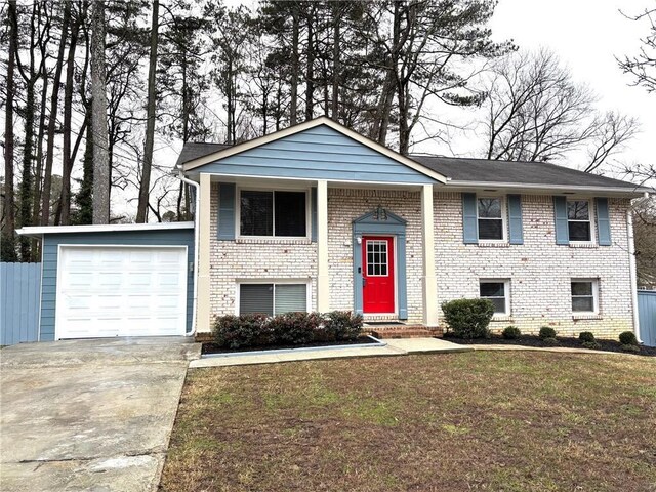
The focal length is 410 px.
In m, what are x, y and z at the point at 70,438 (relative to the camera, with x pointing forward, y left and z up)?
(3.56, 2.22, -1.66)

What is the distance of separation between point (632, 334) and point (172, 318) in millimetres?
11025

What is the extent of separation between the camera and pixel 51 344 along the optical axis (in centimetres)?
812

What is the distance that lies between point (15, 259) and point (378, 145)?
12.0 m

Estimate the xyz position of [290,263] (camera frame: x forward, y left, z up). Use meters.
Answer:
(9.66, 0.87, -0.42)

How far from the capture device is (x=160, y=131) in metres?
19.1

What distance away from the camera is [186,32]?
16781 millimetres

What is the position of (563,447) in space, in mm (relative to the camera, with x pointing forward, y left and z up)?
(3439, -1957, -1676)

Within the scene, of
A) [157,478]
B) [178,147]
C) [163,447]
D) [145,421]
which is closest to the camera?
[157,478]

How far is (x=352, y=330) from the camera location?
8312mm

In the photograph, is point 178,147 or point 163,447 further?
point 178,147

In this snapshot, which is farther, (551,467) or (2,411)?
(2,411)

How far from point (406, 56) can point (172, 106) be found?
10.7 m

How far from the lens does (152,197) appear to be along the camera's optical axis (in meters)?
23.4

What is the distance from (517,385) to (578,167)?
24672 mm

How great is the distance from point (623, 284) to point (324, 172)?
28.1ft

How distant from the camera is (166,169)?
1831cm

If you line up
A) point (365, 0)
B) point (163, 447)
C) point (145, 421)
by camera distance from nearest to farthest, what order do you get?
point (163, 447) < point (145, 421) < point (365, 0)

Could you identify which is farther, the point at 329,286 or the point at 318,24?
the point at 318,24

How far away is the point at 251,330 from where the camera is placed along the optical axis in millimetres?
7691

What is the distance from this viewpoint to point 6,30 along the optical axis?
1602 centimetres

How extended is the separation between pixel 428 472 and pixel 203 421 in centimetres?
216

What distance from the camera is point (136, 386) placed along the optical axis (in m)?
5.13
